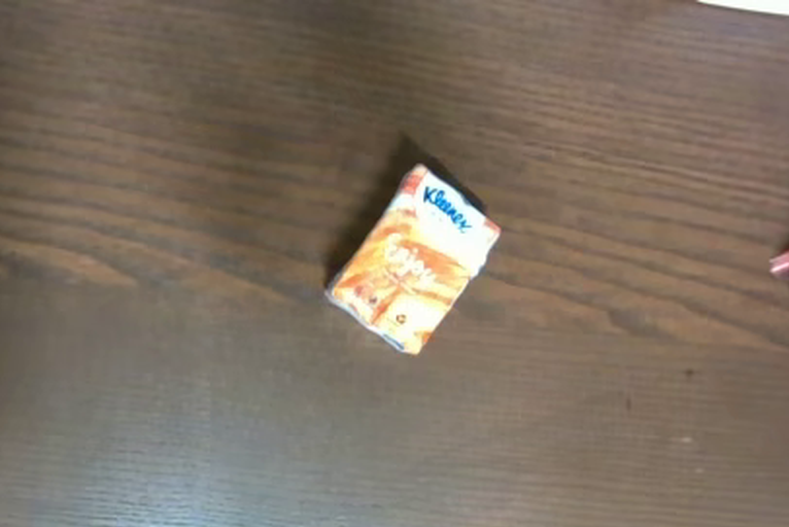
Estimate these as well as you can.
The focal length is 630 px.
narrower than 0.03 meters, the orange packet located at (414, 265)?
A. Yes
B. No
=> B. No
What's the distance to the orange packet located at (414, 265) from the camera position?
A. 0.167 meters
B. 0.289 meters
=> B. 0.289 meters
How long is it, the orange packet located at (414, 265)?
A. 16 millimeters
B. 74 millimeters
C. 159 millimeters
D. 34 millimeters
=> B. 74 millimeters
